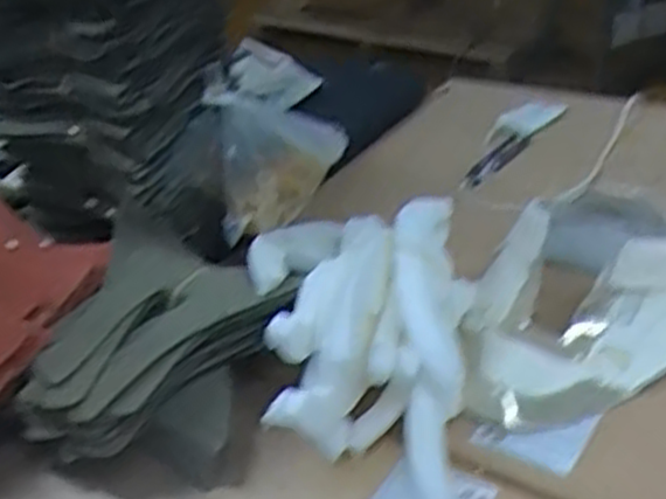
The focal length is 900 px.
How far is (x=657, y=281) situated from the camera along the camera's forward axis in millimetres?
657

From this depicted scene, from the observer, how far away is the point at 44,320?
2.199ft

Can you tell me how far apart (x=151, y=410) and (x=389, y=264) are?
0.653 ft

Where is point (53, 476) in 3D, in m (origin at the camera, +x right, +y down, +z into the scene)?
(-0.204, 0.165, 0.645)

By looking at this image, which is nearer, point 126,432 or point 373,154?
point 126,432

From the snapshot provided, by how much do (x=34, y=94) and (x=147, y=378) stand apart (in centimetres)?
29.7

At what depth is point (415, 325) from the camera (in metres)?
0.617

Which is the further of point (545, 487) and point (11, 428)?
point (11, 428)

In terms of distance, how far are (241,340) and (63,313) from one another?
0.143 meters

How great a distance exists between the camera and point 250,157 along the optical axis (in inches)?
27.74

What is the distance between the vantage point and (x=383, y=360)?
580 mm

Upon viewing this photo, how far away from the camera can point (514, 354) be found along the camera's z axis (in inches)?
25.90

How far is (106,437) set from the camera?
610 mm

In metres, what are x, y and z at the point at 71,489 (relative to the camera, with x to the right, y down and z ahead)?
(-0.189, 0.173, 0.639)

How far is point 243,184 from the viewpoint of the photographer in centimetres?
70.7

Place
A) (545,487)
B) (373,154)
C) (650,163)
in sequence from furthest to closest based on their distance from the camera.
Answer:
(373,154)
(650,163)
(545,487)

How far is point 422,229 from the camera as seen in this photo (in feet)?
2.256

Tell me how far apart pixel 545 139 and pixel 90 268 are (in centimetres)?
47.9

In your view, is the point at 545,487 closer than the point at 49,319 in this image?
Yes

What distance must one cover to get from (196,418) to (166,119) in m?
0.247

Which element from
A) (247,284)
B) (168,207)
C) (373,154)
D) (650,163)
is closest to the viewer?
(247,284)

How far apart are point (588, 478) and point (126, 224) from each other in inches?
15.23

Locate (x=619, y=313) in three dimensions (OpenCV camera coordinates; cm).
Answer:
(20.8, 4.7, 65.6)
